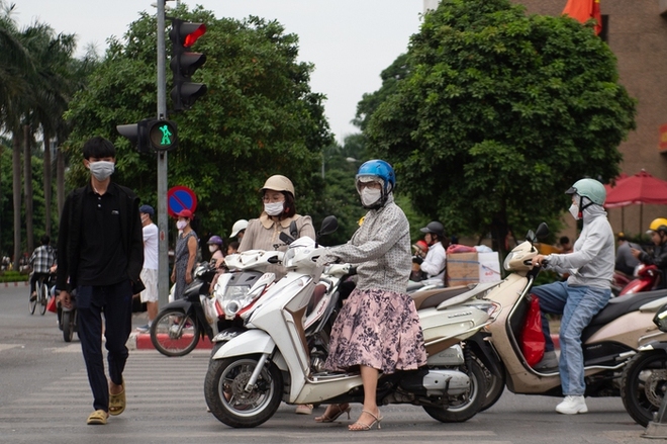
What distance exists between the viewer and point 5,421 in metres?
7.96

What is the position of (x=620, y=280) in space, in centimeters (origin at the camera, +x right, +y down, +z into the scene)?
(406, 83, 1661)

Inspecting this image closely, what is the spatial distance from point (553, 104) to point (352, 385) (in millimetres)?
19312

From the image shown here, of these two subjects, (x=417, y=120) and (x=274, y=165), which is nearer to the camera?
(x=417, y=120)

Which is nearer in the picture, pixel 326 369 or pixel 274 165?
pixel 326 369

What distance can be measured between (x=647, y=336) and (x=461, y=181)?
18.8m

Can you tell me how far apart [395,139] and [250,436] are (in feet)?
67.3

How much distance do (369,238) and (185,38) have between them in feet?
22.5

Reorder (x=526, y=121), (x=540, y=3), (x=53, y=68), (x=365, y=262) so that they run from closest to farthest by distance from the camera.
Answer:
(x=365, y=262), (x=526, y=121), (x=540, y=3), (x=53, y=68)

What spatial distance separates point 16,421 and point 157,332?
608 centimetres

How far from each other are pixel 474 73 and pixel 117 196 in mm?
19635

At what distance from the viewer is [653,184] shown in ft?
88.3

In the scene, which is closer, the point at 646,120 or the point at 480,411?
the point at 480,411

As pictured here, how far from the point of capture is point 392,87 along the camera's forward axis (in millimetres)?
70250

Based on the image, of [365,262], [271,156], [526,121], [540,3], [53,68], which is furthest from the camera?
[53,68]

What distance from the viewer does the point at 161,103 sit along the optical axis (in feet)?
51.1

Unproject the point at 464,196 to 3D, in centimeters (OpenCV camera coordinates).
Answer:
(299, -58, 2677)

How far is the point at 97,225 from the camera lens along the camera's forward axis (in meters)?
7.62

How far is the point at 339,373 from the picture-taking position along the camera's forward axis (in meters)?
7.61

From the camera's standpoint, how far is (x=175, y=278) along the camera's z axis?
16.3 m

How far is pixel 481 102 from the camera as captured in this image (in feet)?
87.1

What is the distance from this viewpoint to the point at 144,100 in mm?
29953

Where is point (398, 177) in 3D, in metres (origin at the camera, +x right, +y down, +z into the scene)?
(1.52, -1.03, 27.27)
